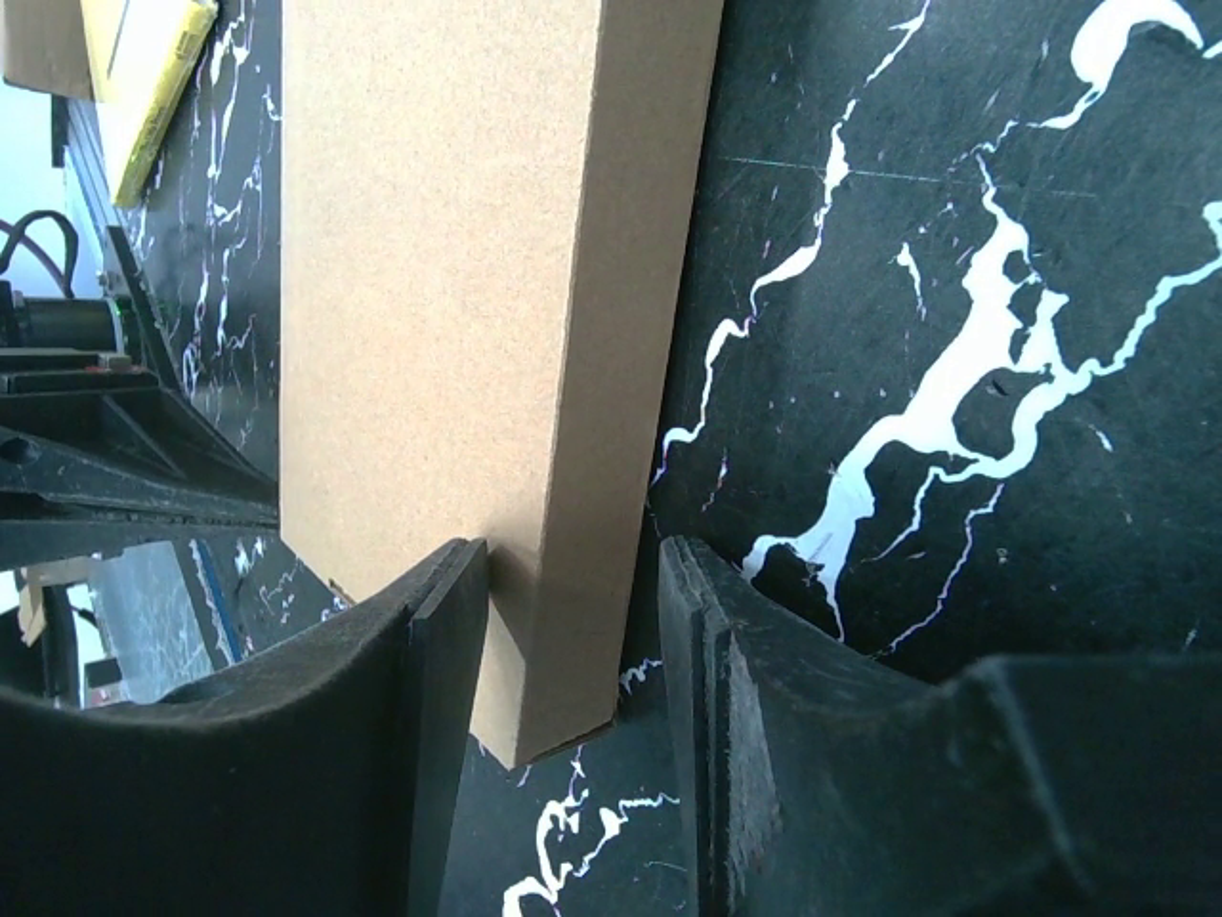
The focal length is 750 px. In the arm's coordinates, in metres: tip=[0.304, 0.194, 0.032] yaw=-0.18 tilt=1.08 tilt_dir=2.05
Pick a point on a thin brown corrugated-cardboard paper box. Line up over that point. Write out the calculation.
Thin brown corrugated-cardboard paper box: pixel (489, 157)
Going straight down, the gripper lands at: (571, 550)
Error right in the picture ≈ -0.007 m
Error up in the picture ≈ 0.073 m
Picture right, in the arm's axes = (cos(yaw), sin(yaw)) = (cos(-0.18), sin(-0.18)) = (0.984, -0.179)
Picture up, in the arm's axes = (-sin(yaw), cos(yaw)) = (0.179, 0.984)
Move = error right × picture right + error up × picture up = -0.007 × (0.984, -0.179) + 0.073 × (0.179, 0.984) = (0.006, 0.073) m
Goal = tip + move = (0.304, 0.194) + (0.006, 0.073) = (0.310, 0.267) m
Distance to move = √(0.006² + 0.073²) = 0.073 m
Already lined up (within 0.02 m)? 0.073 ≥ 0.02, so no
